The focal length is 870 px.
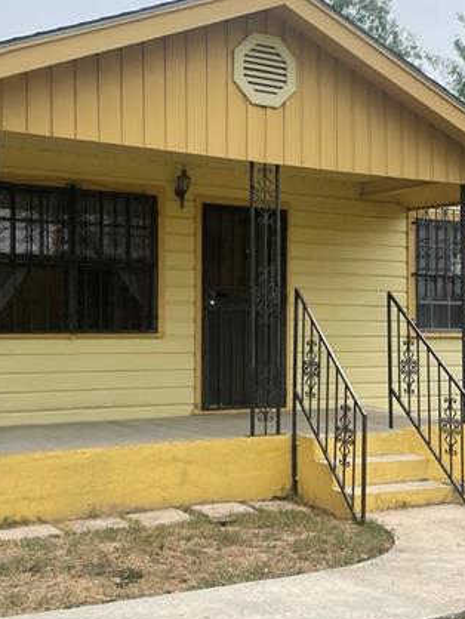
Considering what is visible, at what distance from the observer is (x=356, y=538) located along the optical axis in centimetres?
524

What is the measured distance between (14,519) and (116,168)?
332cm

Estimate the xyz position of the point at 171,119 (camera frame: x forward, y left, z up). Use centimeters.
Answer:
(622, 43, 134)

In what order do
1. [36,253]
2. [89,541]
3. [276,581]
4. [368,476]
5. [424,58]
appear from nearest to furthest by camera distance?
[276,581] → [89,541] → [368,476] → [36,253] → [424,58]

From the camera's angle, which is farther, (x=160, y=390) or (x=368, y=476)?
(x=160, y=390)

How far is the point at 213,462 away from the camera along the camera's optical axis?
6341 mm

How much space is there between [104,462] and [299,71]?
3.30 metres

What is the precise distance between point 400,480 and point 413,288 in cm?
334

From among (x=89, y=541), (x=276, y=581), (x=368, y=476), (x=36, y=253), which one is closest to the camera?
(x=276, y=581)

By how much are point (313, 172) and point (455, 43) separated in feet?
58.8

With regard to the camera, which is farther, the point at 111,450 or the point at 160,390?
the point at 160,390

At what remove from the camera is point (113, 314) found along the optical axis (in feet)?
25.5

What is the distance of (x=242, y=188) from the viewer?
8.30 metres

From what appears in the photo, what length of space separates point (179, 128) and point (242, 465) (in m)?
2.48

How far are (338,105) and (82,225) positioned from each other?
242 cm

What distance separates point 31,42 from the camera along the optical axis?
18.1 ft

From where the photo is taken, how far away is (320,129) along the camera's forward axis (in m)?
6.84

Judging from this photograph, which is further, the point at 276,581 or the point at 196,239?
the point at 196,239

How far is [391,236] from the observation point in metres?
9.09

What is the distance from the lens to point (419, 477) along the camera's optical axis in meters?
6.48

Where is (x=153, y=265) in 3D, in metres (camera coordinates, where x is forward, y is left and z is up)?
(7.93, 0.71, 0.39)

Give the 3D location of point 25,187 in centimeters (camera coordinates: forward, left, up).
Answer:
(744, 172, 102)

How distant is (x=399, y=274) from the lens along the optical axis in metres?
9.13
